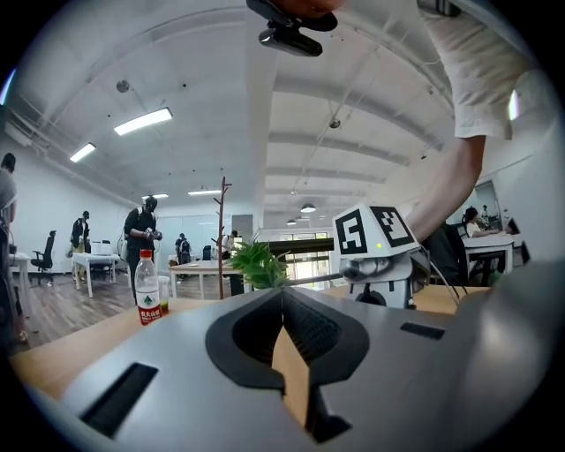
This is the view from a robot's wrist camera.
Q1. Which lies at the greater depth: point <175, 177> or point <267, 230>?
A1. point <267, 230>

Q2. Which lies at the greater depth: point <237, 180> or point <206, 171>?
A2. point <237, 180>

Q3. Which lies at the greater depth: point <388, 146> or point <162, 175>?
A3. point <162, 175>

